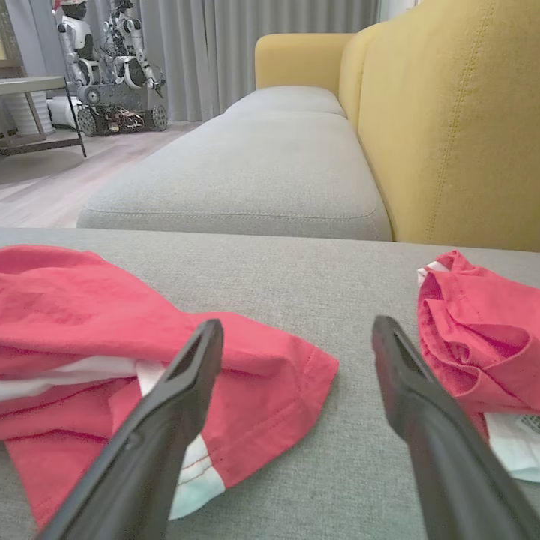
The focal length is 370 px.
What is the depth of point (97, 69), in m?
3.010
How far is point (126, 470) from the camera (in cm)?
6.3
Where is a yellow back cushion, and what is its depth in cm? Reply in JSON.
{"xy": [523, 91], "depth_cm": 43.1}
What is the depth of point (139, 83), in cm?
292.6
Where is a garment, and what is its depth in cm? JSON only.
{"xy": [7, 343], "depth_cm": 17.4}
